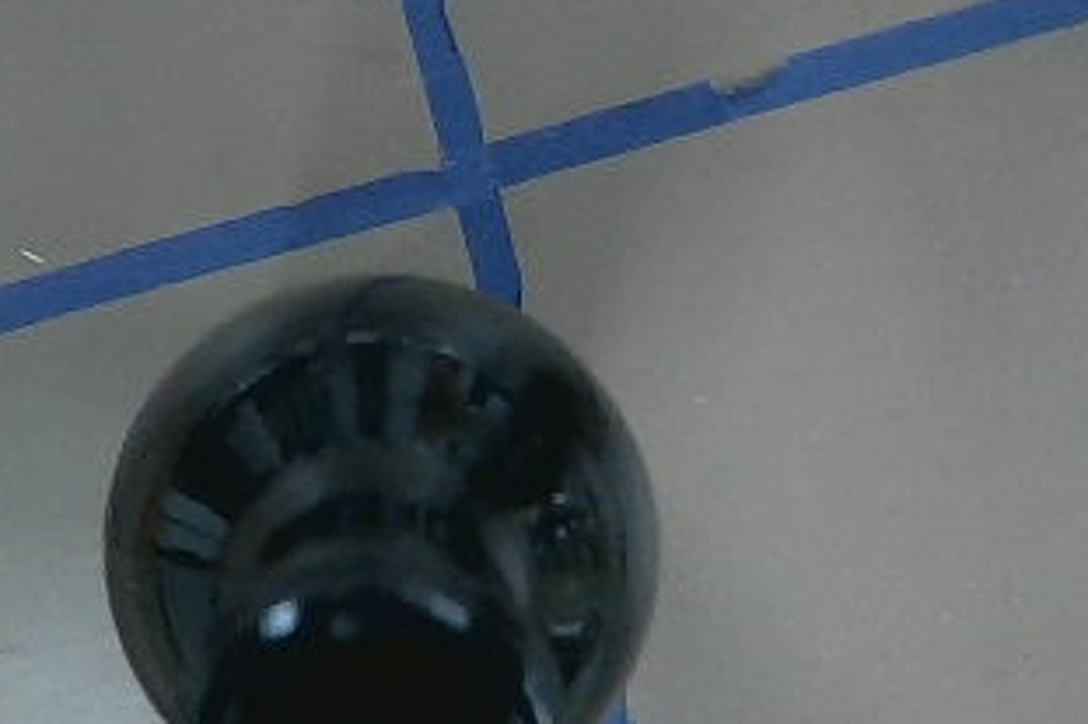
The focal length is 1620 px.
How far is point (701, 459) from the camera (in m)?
0.359
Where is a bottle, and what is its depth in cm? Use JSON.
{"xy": [383, 526], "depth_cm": 16.1}
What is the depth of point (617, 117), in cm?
34.8
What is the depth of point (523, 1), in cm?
34.5
